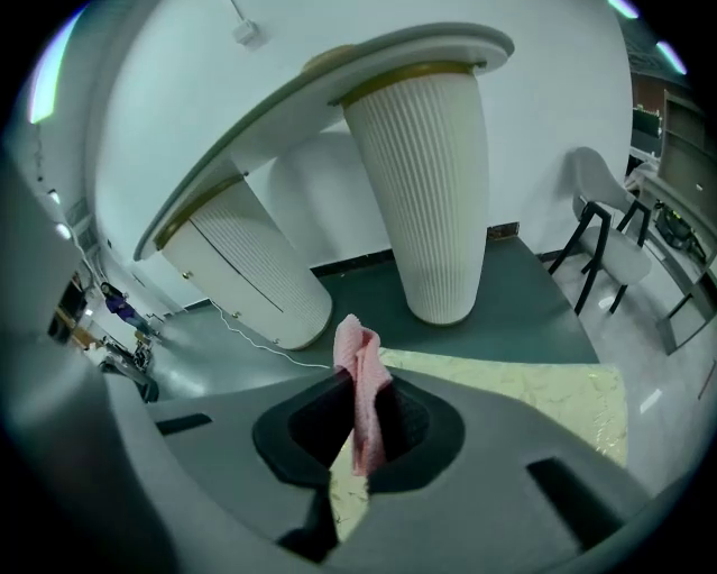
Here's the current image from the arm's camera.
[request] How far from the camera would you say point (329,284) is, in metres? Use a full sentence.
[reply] The camera sees point (329,284) at a depth of 1.037 m.
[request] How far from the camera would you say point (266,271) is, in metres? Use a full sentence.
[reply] The camera sees point (266,271) at a depth of 0.539 m.
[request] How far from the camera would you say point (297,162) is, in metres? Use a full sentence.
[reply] The camera sees point (297,162) at a depth of 0.610 m.
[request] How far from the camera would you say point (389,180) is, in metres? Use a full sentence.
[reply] The camera sees point (389,180) at a depth of 0.289 m.
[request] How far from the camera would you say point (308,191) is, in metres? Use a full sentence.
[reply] The camera sees point (308,191) at a depth of 0.710 m.
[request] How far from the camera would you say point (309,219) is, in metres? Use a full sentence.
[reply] The camera sees point (309,219) at a depth of 0.823 m.
